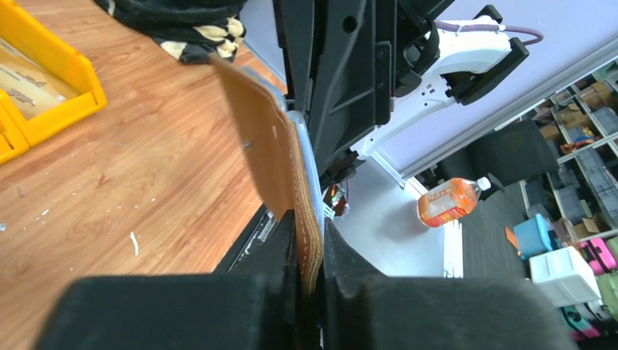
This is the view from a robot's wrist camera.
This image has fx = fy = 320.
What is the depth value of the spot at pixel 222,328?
3.1 cm
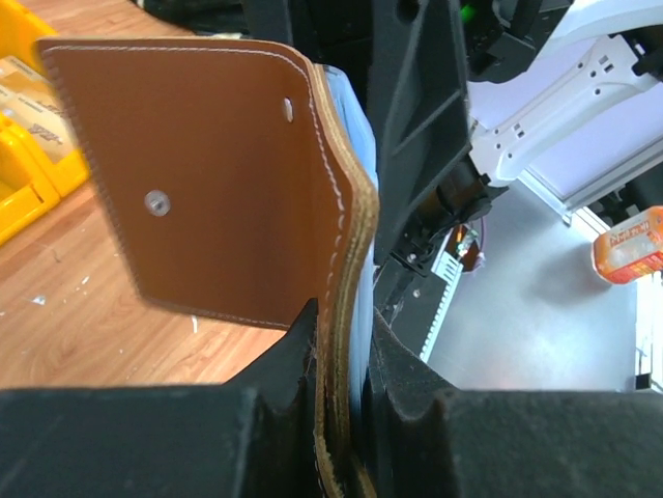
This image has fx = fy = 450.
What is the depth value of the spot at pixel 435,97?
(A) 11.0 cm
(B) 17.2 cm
(B)
